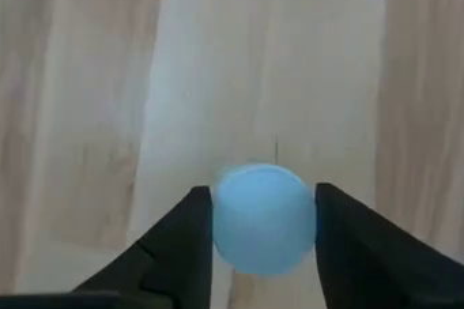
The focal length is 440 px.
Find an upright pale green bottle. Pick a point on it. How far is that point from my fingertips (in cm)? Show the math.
Where the fingertips would meet: pixel (259, 208), depth ≈ 11.0 cm
Upright pale green bottle: pixel (261, 217), depth ≈ 10.3 cm
Forward = object depth − fingertip depth = 10.3 − 11.0 = -0.7 cm
Right of the fingertips ≈ 0.0 cm
Down from the fingertips ≈ 0.1 cm
Straight-line distance = √(forward² + right² + down²) = √((-0.7)² + 0.0² + 0.1²) = 0.7 cm
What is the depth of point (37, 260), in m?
0.18
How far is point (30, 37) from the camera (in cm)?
18.1
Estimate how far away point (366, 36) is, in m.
0.17
